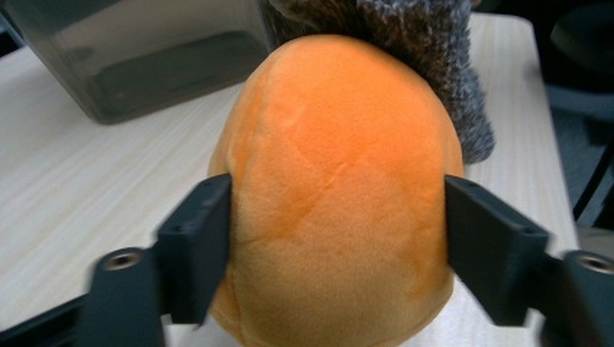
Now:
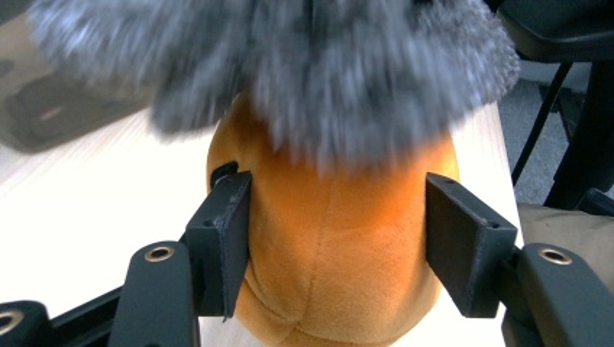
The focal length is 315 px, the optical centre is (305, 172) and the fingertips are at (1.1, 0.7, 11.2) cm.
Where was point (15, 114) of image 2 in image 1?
[91, 93]
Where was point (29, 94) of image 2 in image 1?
[108, 76]
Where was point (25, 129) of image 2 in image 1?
[98, 106]
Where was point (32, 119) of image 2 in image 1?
[111, 95]
